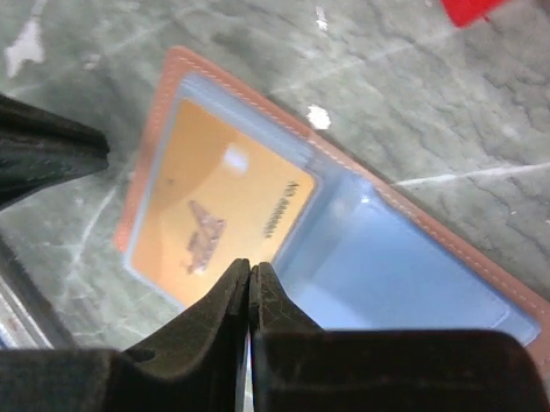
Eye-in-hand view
Operator: between the surface at <406, 198> and the surface at <64, 249> which is further from camera
Robot: The surface at <64, 249>.
Operator: Estimate the real-world distance between the surface at <234, 109> and the surface at <80, 335>. I need it in centimeters.
Robot: 20 centimeters.
Operator: Find the depth of the surface at <503, 244>. I need it in centimeters.
Robot: 13 centimeters.
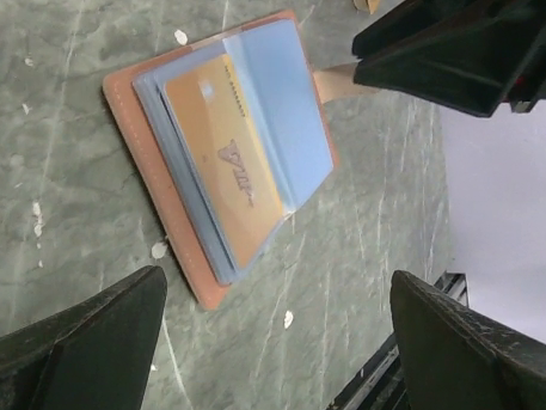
Operator: between the surface at <454, 104> and the surface at <200, 138> which is further from camera
Robot: The surface at <454, 104>.
Operator: Estimate the real-world distance between the surface at <200, 138> and the surface at <429, 248>. I need it in centimeters.
Robot: 41 centimeters.
Operator: Find the depth of the surface at <341, 134>. I need it in centimeters.
Robot: 35 centimeters.
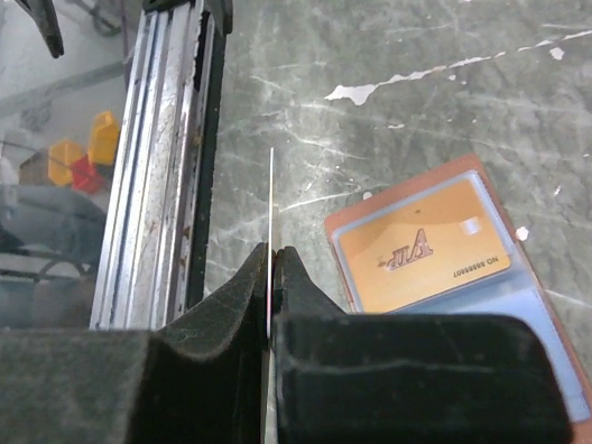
Operator: between the surface at <2, 154> and the surface at <40, 218> which is further from camera
Robot: The surface at <2, 154>.
Operator: Estimate the real-world distance between the surface at <475, 230> and the surface at <20, 170>. I need it in centimeters.
Robot: 53 centimeters.
Operator: Find the depth of the surface at <381, 21>. I need it in centimeters.
Robot: 32 centimeters.
